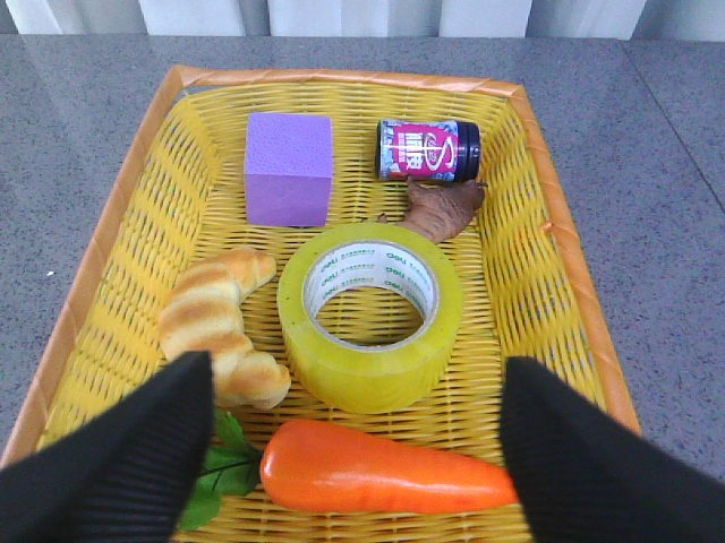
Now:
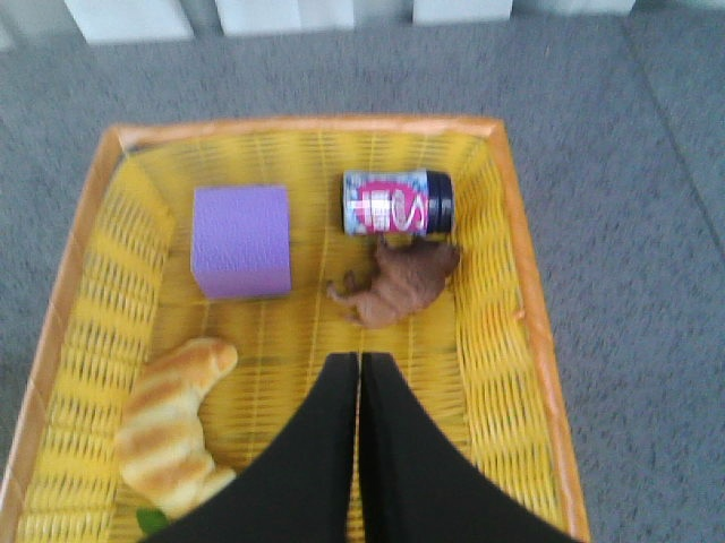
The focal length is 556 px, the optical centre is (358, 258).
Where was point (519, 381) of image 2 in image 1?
[548, 283]
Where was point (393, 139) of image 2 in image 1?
[425, 94]
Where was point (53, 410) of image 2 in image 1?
[109, 270]
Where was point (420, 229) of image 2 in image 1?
[450, 169]
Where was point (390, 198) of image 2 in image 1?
[423, 140]
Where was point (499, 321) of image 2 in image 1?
[526, 238]
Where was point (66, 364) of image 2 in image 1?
[122, 239]
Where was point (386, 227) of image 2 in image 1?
[419, 167]
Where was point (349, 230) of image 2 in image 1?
[384, 169]
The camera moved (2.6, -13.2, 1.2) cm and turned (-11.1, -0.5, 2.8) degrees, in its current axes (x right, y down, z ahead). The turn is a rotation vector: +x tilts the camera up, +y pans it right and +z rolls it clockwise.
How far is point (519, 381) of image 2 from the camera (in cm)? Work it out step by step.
Same point in image 1: (548, 283)
Lens distortion: small
With the camera's turn undone = (548, 283) rotated by (11.1, 0.5, -2.8) degrees = (554, 165)
Shift in y = 165 - 381 = -216 px
Pixels from centre = 165 - 258 = -93 px
Depth = (focal length · move down - pixels from centre · move ahead) / shift = (556 · (-13.2) - (-93) · 1.2) / (-216) = (-7339.2 - (-111.6)) / (-216) = -7227.6 / (-216) = 33.5 cm
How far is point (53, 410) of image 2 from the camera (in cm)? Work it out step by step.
Same point in image 1: (109, 270)
Lens distortion: small
With the camera's turn undone = (109, 270) rotated by (11.1, 0.5, -2.8) degrees = (110, 174)
Shift in y = 174 - 410 = -236 px
Pixels from centre = 174 - 258 = -84 px
Depth = (focal length · move down - pixels from centre · move ahead) / shift = (556 · (-13.2) - (-84) · 1.2) / (-236) = (-7339.2 - (-100.8)) / (-236) = -7238.4 / (-236) = 30.7 cm
